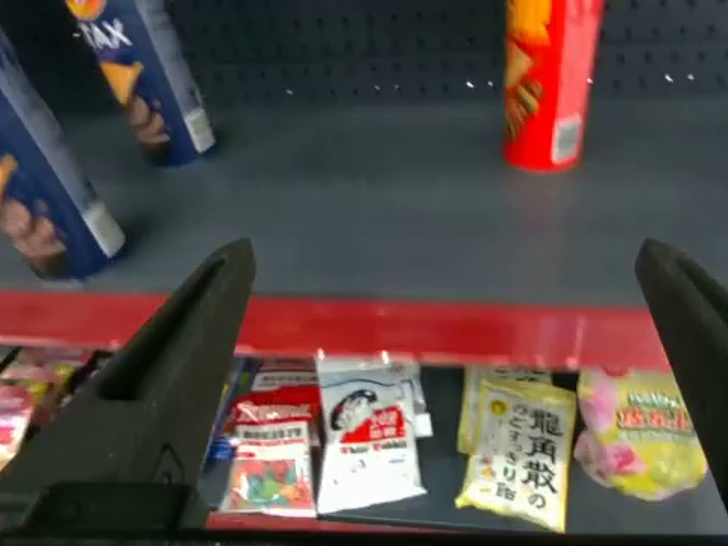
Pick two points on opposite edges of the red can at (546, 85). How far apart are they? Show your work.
Physical size: about 6.2 cm
Opposite edges: (506, 85), (589, 86)
Size in the image = sqrt((589 - 506)^2 + (86 - 85)^2) = 83 px
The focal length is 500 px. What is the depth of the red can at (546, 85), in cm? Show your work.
Distance from the camera = focal length * physical size / size in the image = 500 * 6.2 / 83 = 37.3 cm
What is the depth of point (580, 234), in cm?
35.7
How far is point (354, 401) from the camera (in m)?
0.69
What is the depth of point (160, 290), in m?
0.34
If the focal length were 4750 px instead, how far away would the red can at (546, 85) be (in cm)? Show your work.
Distance from the camera = focal length * physical size / size in the image = 4750 * 6.2 / 83 = 354.8 cm
